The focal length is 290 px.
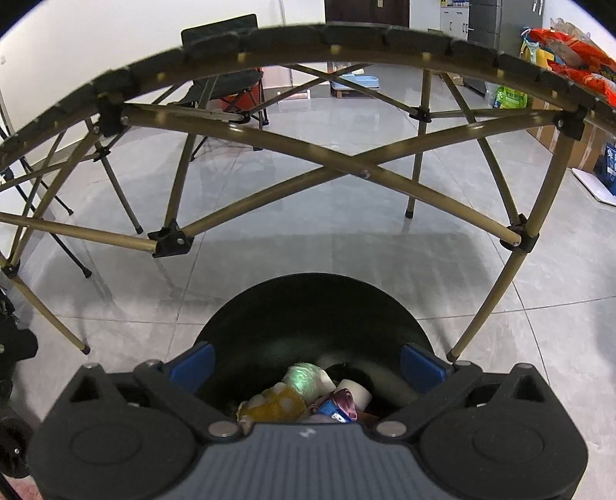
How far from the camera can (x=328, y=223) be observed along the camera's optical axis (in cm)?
75.3

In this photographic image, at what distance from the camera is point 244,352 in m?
0.317

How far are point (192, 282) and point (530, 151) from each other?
5.746 ft

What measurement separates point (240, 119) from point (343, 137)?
0.708 meters

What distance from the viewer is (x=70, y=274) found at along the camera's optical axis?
70.1 cm

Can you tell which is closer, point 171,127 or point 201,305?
point 171,127

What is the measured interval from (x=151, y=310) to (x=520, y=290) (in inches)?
35.57

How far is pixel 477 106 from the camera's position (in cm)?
161.1

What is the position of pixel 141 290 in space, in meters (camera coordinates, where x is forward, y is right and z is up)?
(0.642, -0.431, -0.032)

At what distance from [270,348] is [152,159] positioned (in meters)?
1.269

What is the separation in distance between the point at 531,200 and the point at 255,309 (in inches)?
43.28

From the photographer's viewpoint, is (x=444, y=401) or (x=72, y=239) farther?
(x=72, y=239)

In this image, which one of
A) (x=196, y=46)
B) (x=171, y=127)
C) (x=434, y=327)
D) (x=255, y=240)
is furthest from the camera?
(x=255, y=240)

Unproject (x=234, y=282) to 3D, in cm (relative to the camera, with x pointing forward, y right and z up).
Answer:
(64.2, -17.4, -1.1)

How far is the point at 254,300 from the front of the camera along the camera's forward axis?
0.284 m

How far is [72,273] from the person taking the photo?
703 millimetres

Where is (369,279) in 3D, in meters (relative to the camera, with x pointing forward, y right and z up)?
(0.625, 0.131, -0.004)

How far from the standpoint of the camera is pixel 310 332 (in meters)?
0.356

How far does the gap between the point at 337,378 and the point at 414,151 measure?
1.157 ft

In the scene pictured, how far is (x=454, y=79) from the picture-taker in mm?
2100

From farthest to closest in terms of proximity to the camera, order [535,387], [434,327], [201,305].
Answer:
[201,305], [434,327], [535,387]

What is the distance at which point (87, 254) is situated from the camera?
29.69 inches

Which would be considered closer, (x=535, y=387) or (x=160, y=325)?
(x=535, y=387)
